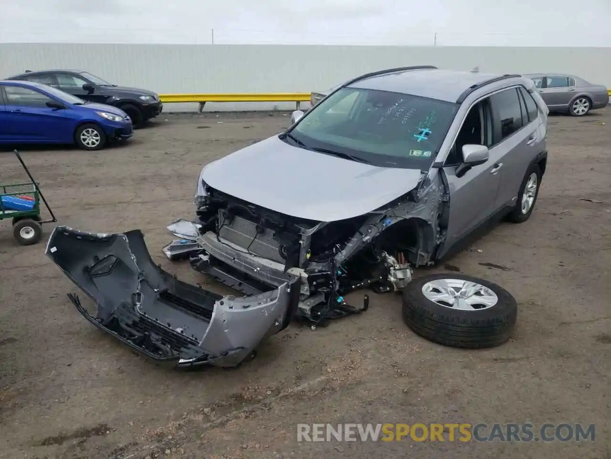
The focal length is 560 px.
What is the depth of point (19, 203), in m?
6.25
